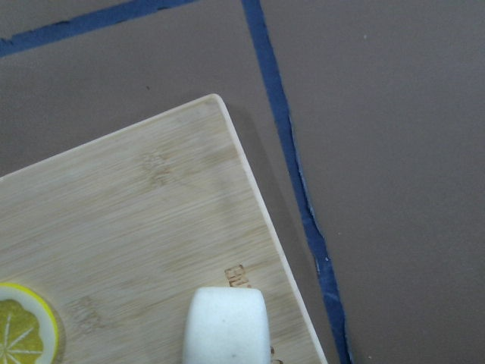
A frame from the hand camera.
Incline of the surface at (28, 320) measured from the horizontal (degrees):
2
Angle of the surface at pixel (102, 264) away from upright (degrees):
87
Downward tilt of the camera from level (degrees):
89
